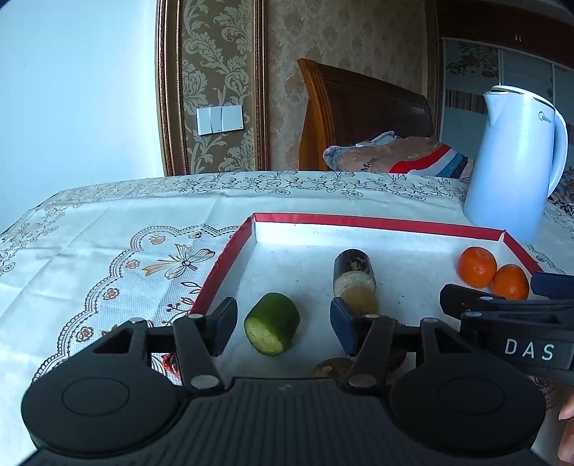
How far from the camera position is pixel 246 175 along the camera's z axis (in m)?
0.53

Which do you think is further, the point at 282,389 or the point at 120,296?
the point at 120,296

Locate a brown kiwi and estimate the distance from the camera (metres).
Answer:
(361, 299), 0.187 metres

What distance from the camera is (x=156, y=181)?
0.53 metres

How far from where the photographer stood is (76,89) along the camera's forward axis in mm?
510

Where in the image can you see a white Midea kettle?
(517, 158)

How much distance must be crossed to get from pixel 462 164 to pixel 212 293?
2040 millimetres

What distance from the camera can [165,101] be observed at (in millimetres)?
666

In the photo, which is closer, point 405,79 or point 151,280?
point 151,280

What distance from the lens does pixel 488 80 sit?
218.5cm

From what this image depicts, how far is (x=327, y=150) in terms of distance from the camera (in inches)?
42.78

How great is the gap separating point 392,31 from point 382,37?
20.2cm

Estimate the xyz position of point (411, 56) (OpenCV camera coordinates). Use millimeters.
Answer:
(1121, -1614, 1771)

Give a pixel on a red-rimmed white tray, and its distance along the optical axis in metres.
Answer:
(377, 222), 0.279 metres

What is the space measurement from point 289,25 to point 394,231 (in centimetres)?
112.1

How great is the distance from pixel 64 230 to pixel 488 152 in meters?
0.68

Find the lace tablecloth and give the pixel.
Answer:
[108, 251]

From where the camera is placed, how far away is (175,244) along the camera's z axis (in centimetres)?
30.1

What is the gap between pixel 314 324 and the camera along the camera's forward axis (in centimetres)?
19.7

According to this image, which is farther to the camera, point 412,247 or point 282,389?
point 412,247

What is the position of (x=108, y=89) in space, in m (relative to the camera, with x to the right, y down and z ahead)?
(-0.511, -0.435, 0.569)
